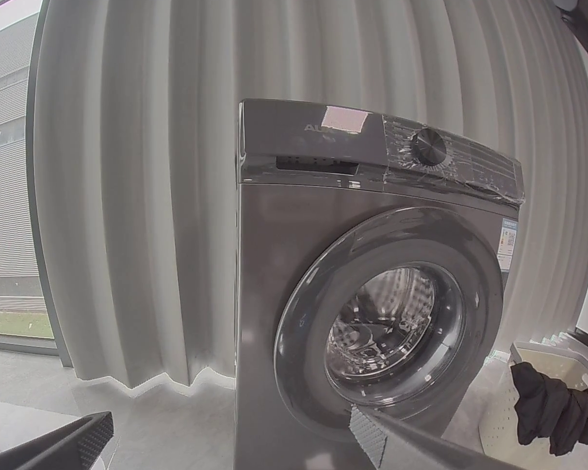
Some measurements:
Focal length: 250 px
(1) I need to know which of the spot at pixel x=226, y=318 and the spot at pixel x=154, y=135 is farther from the camera. Answer in a sentence.
Solution: Checking the spot at pixel x=226, y=318 against the spot at pixel x=154, y=135, the farther from the camera turns out to be the spot at pixel x=226, y=318.
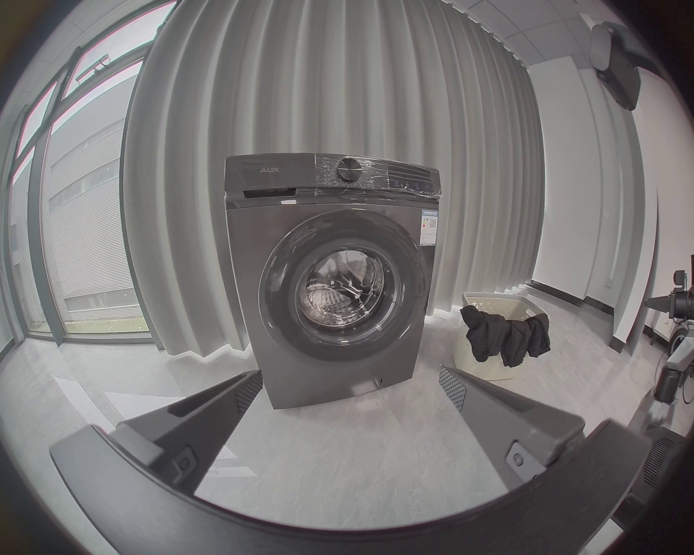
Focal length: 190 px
(2) I need to know which of the spot at pixel x=467, y=183 and the spot at pixel x=480, y=253 is farther from the camera. Answer in a sentence.
Solution: Checking the spot at pixel x=467, y=183 against the spot at pixel x=480, y=253, the farther from the camera turns out to be the spot at pixel x=480, y=253.
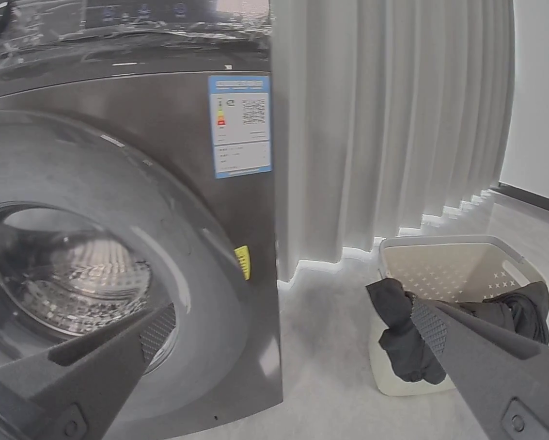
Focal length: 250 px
(3) I need to know which of the spot at pixel x=63, y=183 and the spot at pixel x=202, y=404 is farther from the camera. Answer in a sentence.
Solution: Checking the spot at pixel x=63, y=183 against the spot at pixel x=202, y=404, the farther from the camera turns out to be the spot at pixel x=202, y=404.
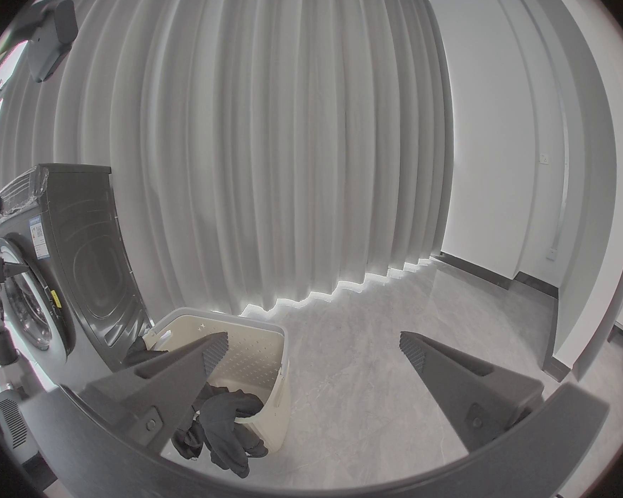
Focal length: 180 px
(4) I need to know which of the spot at pixel x=364, y=295 and the spot at pixel x=260, y=293 is farther from the camera. Answer in a sentence.
Solution: Checking the spot at pixel x=364, y=295 against the spot at pixel x=260, y=293, the farther from the camera turns out to be the spot at pixel x=364, y=295.
